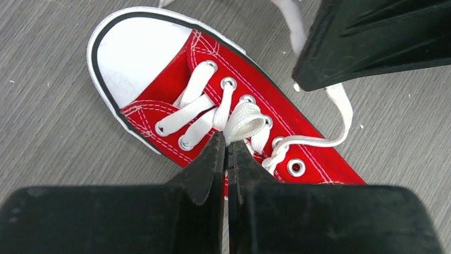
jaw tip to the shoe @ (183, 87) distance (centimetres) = 4.8
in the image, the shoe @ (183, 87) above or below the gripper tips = above
